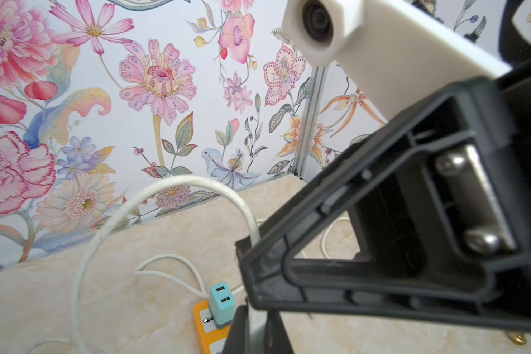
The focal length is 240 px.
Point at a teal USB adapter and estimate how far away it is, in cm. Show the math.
Pixel: (223, 303)
Edges: (209, 310), (235, 300)
Apparent size = sqrt((235 - 209)^2 + (310 - 300)^2) = 28 px
True size: about 4.1 cm
Depth = focal length * true size / apparent size = 240 * 4.1 / 28 = 35.1 cm
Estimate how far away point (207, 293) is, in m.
0.427
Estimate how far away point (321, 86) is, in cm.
76.9
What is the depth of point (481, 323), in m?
0.068
